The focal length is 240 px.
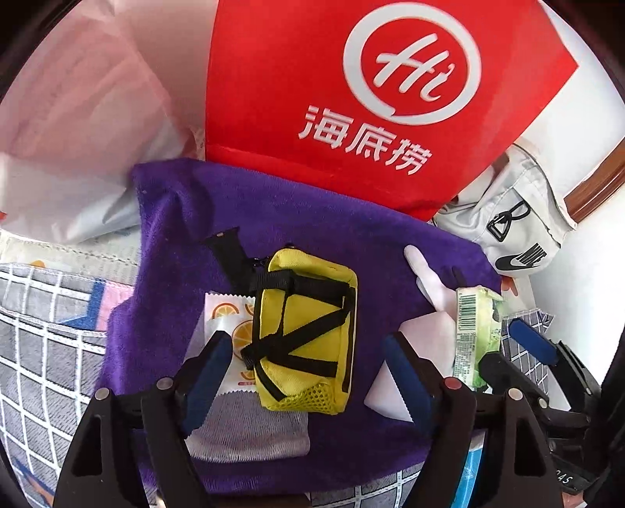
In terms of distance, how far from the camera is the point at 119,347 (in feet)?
0.317

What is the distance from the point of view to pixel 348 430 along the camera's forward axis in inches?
5.75

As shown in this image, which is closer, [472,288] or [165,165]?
[165,165]

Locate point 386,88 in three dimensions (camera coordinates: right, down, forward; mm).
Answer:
(45, -107, 104)

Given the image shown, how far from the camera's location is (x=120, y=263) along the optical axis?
0.142m

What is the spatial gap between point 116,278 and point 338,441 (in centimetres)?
20.1

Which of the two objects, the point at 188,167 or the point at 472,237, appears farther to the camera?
the point at 472,237

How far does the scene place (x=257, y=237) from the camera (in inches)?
7.24

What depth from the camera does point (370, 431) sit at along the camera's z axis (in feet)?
0.494

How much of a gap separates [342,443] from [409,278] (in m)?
0.160

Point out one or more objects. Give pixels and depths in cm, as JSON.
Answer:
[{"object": "purple towel", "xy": [187, 219], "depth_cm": 15.0}, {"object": "yellow pouch", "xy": [304, 332], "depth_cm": 14.3}]

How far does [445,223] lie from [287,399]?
0.883ft

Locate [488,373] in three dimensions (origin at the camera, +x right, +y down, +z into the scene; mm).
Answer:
(110, 62, 106)

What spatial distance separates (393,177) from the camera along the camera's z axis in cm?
17.4

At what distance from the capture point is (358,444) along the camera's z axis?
0.464 ft

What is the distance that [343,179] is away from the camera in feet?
0.590

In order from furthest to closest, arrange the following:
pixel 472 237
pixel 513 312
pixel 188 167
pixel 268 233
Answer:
1. pixel 513 312
2. pixel 472 237
3. pixel 268 233
4. pixel 188 167

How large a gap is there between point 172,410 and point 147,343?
0.066 meters
